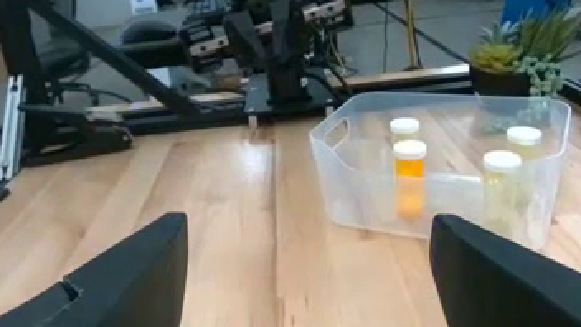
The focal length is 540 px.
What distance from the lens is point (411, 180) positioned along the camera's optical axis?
418mm

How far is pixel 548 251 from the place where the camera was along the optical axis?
0.405 m

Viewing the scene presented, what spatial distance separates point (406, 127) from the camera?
1.632 feet

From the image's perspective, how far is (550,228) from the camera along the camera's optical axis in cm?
43.5

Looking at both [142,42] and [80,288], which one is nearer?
[80,288]

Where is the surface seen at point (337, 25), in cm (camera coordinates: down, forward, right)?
(-14.9, 57.3, 5.0)

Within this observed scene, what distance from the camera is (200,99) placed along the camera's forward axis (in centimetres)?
77.7

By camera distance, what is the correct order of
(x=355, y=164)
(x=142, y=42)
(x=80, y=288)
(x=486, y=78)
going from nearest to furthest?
1. (x=80, y=288)
2. (x=355, y=164)
3. (x=486, y=78)
4. (x=142, y=42)

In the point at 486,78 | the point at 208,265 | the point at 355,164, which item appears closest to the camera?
the point at 208,265

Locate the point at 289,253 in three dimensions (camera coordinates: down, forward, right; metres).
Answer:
(0.072, 0.436, -0.001)

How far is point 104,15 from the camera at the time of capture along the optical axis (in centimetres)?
489.3

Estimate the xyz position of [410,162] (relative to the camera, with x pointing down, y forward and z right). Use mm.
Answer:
(-1, 445, 98)

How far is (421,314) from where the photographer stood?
35.7 centimetres

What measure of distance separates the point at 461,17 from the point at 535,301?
17.702 ft

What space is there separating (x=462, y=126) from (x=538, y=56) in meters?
0.189

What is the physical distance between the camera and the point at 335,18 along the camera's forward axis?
568 mm

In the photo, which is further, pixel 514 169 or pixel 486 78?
pixel 486 78

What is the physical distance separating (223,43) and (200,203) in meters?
0.173

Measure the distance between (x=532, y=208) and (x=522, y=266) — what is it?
34.4 centimetres

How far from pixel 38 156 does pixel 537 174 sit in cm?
58.3

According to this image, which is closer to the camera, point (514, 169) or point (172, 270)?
point (172, 270)

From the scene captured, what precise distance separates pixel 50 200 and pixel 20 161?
5.82 inches

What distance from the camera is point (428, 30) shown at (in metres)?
4.828
